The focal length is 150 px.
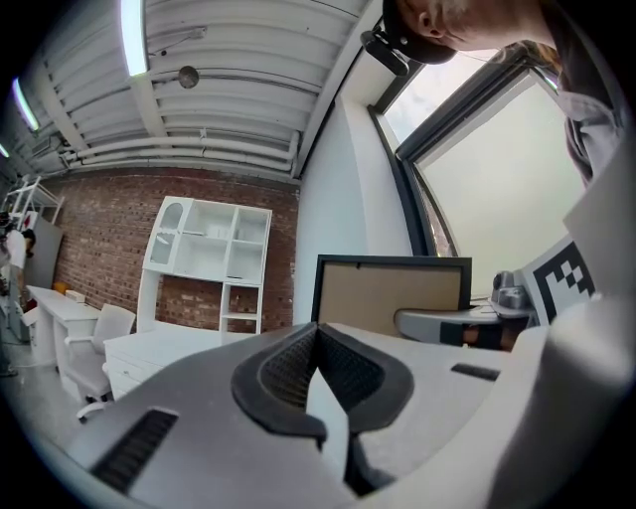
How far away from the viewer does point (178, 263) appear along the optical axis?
0.909 m

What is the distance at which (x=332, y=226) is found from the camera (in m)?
0.764

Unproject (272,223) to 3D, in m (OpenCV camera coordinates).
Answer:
(-0.473, -0.318, 1.573)

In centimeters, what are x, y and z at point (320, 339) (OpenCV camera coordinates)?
(0.3, 6.1, 9.7)

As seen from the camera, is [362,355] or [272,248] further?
[272,248]

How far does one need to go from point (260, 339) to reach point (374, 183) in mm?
672

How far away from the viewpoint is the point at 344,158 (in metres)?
0.713

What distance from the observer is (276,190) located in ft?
5.569

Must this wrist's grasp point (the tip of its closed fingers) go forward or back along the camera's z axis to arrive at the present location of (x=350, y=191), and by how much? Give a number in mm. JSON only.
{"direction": "forward", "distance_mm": 511}

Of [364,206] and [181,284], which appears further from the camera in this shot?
[181,284]

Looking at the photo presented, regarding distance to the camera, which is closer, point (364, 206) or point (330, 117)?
point (364, 206)

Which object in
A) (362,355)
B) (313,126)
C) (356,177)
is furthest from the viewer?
(313,126)

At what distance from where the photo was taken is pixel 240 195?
1.522 m

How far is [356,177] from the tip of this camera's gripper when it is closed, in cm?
62.2

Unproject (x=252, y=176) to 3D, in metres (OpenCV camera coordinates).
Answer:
(-0.772, -0.926, 1.633)

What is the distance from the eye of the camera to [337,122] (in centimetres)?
86.7

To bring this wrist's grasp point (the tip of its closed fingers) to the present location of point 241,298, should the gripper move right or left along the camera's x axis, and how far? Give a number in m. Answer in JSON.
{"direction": "left", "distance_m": 0.689}

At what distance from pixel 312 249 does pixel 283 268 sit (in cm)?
56.2

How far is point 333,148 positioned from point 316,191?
1.134 feet

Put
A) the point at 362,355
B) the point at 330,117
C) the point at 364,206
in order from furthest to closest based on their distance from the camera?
the point at 330,117 → the point at 364,206 → the point at 362,355

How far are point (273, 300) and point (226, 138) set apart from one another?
6.244 ft

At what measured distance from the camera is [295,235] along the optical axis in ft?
5.364

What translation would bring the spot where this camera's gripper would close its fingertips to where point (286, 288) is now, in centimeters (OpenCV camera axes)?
(-30.2, 30.7, 133.4)

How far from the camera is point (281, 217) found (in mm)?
1630

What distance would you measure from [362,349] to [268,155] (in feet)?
5.839

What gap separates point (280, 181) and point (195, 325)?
1.813 m

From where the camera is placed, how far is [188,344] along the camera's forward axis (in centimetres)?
92.3
